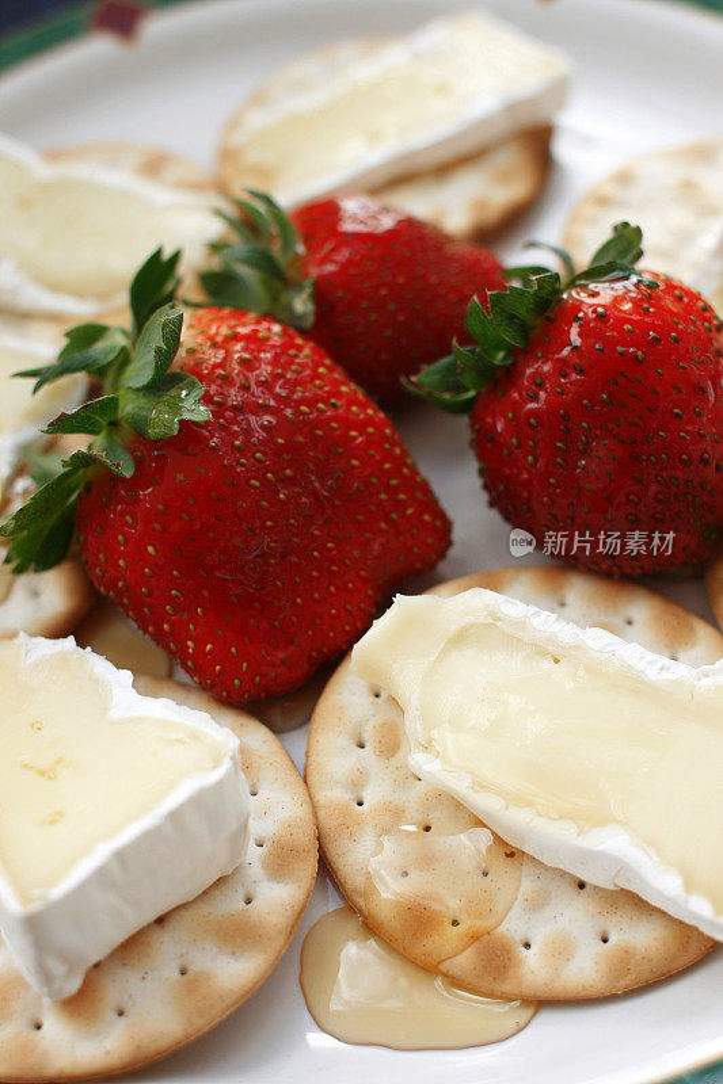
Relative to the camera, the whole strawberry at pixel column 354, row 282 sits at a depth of 0.253 m.
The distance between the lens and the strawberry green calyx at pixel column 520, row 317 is 0.228 m.
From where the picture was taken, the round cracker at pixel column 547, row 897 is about 0.218 m away.
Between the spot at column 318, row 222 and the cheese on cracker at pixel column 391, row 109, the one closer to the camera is the spot at column 318, row 222.
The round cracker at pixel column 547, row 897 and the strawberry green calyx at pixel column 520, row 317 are 0.078 m apart.
